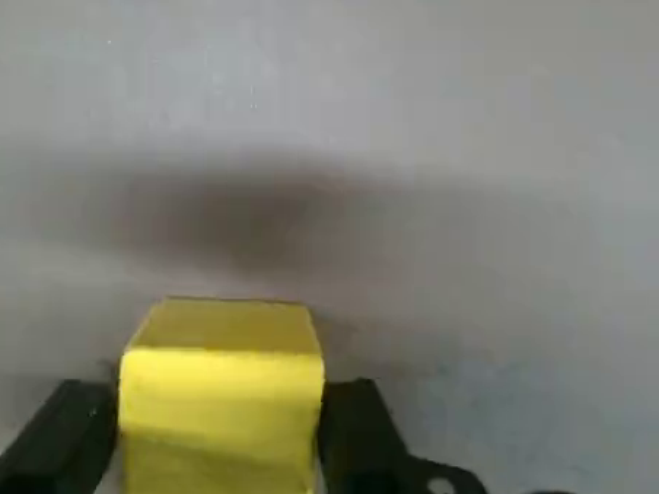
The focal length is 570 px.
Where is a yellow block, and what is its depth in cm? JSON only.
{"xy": [219, 420], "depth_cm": 13.3}
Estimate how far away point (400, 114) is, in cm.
17.5
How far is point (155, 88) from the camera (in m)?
0.174
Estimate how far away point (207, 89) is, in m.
0.174
